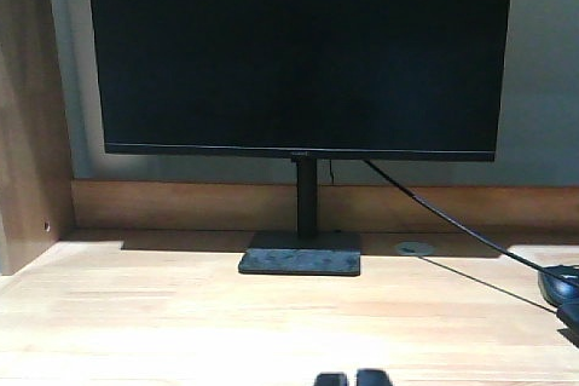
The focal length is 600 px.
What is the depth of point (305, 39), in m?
0.797
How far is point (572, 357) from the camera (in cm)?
63.9
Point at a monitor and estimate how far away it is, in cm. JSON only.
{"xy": [300, 73], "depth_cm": 81.1}
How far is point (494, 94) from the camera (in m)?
0.830
